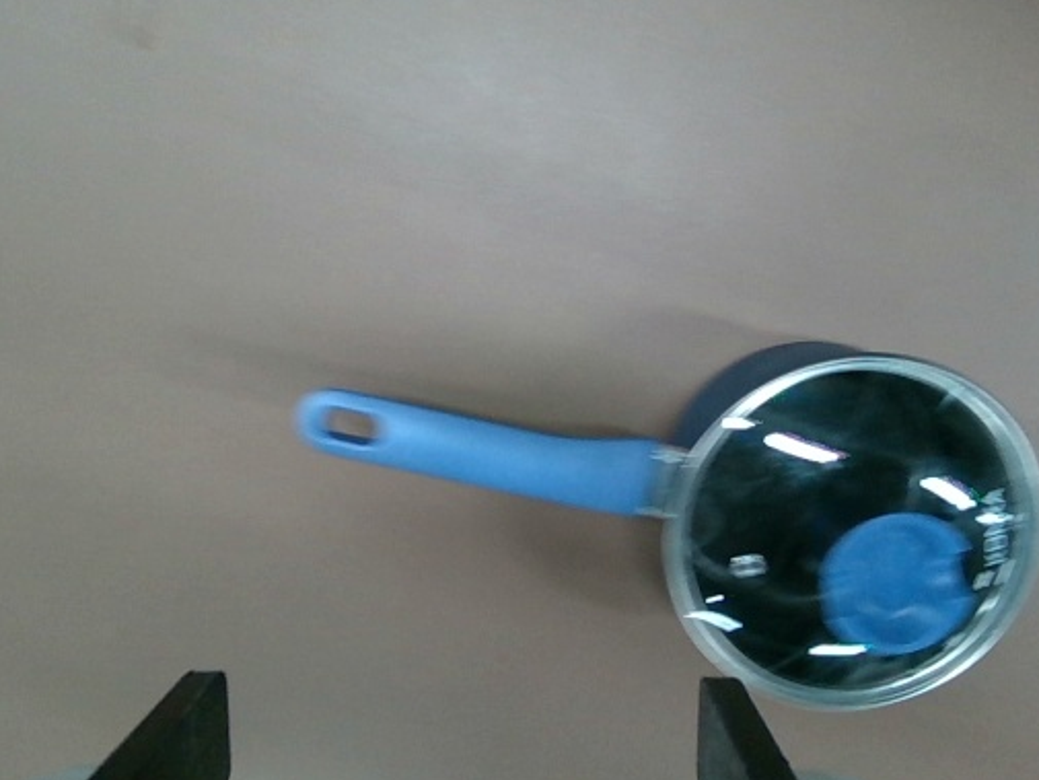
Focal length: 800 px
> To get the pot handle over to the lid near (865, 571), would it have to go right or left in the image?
right
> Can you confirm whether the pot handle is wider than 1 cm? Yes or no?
Yes.
